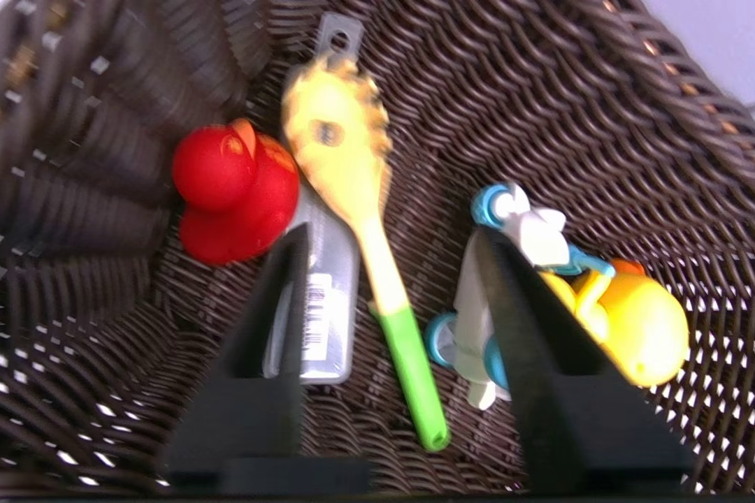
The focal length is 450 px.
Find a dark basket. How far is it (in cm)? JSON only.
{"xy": [547, 93], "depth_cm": 16.4}
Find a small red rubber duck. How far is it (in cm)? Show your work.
Pixel: (235, 179)
Endpoints: (229, 126), (245, 259)
Span in the image = sqrt((245 - 229)**2 + (259 - 126)**2) = 134 px
Physical span ~ 4.7 cm
Depth = focal length * physical span / span in the image = 450 * 4.7 / 134 = 15.8 cm
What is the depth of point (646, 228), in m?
0.209
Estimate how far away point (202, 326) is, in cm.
18.7
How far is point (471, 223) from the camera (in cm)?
22.9
